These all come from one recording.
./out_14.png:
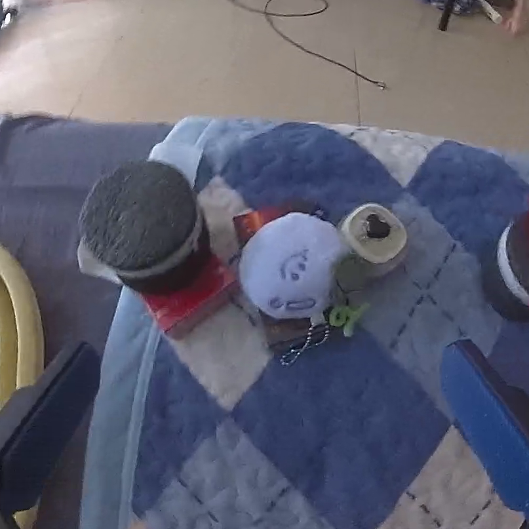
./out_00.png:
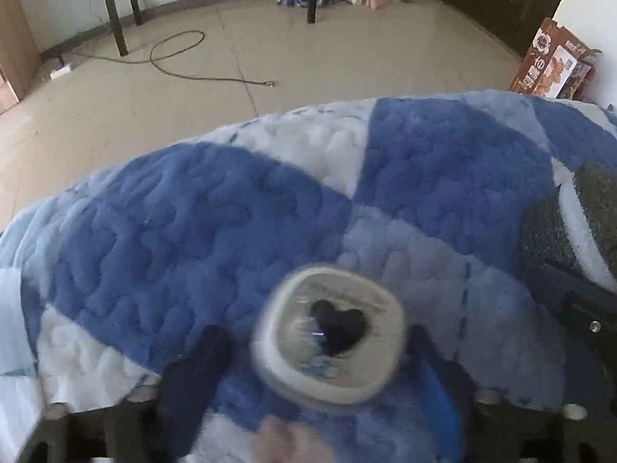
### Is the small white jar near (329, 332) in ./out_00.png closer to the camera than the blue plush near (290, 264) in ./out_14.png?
yes

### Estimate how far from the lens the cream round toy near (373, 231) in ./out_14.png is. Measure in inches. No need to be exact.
10

